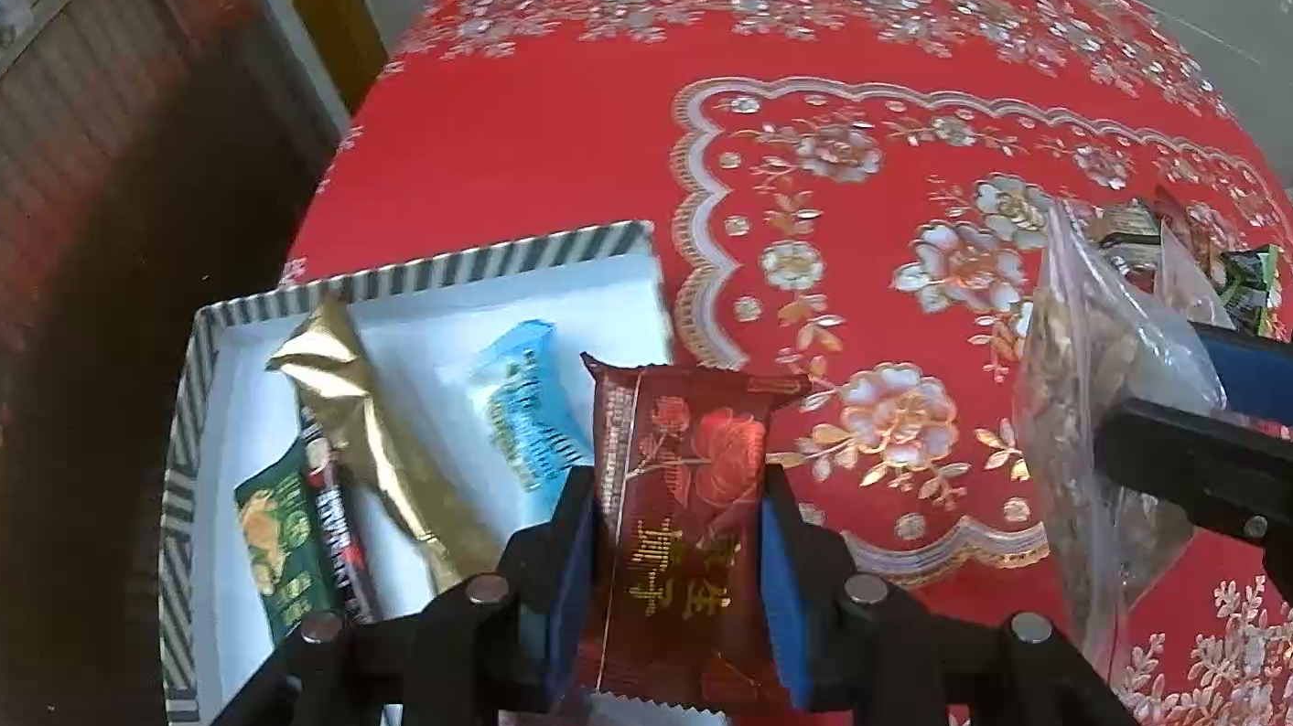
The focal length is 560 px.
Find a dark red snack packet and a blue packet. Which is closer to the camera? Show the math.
Dark red snack packet: at (683, 531), depth ≈ 10.3 cm
Blue packet: at (527, 412), depth ≈ 18.5 cm
Comparison: 10.3 < 18.5
Closer to the camera: dark red snack packet
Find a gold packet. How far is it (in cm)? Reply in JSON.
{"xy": [362, 403], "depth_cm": 17.3}
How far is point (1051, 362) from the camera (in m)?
0.092
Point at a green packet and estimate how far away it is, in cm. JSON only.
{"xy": [271, 531], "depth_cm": 17.6}
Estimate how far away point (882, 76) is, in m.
0.315
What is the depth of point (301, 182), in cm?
52.8
